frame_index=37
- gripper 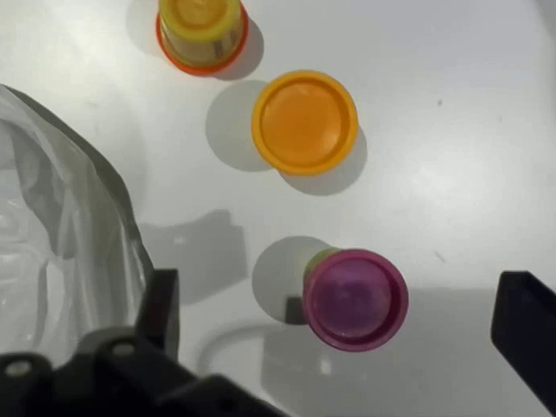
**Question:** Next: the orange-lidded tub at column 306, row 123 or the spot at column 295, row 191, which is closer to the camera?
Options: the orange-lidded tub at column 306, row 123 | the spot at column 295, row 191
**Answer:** the orange-lidded tub at column 306, row 123

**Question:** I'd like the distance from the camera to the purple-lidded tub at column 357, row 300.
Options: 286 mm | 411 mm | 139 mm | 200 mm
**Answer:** 286 mm

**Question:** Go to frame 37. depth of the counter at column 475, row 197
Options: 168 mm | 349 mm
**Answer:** 349 mm

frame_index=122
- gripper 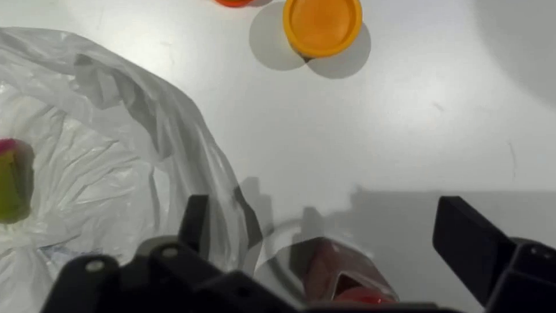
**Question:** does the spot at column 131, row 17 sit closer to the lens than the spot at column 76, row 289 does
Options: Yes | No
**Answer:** No

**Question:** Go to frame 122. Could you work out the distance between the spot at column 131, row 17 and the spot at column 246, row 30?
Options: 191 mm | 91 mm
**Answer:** 91 mm

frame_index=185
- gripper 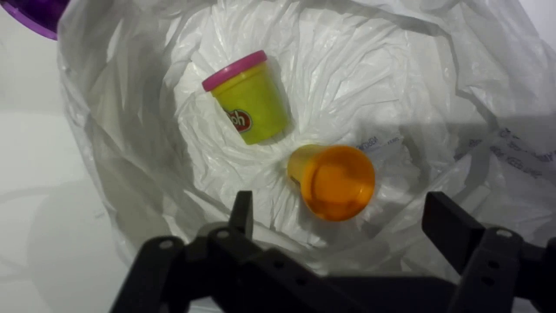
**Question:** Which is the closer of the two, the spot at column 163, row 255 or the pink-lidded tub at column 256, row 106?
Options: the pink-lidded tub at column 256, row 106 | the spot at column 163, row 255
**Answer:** the spot at column 163, row 255

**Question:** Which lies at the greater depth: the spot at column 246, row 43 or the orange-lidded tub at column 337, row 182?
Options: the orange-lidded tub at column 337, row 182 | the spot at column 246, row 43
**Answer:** the spot at column 246, row 43

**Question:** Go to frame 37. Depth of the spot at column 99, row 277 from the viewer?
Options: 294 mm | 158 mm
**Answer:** 294 mm

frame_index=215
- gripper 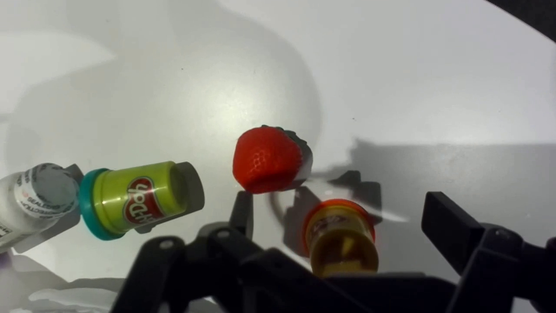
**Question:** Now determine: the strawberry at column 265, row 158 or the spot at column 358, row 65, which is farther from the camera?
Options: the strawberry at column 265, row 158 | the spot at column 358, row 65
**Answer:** the spot at column 358, row 65

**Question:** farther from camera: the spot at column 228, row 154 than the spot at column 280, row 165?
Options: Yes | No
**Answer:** Yes

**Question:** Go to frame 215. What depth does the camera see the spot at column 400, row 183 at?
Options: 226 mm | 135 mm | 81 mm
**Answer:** 226 mm

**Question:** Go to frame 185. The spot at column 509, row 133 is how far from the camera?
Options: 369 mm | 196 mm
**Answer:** 196 mm

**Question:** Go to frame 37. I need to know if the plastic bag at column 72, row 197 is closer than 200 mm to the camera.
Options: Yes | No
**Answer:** No

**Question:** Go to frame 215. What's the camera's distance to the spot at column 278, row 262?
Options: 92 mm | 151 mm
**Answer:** 92 mm

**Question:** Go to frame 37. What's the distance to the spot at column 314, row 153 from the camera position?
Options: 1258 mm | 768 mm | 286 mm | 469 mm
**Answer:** 286 mm

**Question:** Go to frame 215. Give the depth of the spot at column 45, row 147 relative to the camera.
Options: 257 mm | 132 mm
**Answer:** 257 mm

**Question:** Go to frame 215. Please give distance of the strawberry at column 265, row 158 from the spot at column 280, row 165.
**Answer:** 11 mm

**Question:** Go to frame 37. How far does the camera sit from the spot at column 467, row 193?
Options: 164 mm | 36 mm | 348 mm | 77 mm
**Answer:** 348 mm

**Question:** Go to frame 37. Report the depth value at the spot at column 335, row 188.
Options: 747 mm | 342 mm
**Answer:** 342 mm

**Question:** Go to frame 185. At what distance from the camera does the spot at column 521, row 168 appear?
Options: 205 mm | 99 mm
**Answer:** 205 mm

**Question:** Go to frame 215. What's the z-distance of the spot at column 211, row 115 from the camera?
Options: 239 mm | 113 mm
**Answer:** 239 mm

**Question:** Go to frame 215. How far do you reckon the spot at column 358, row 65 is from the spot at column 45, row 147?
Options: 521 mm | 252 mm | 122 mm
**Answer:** 252 mm

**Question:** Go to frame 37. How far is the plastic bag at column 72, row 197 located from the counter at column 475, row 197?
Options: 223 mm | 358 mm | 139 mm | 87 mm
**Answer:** 223 mm

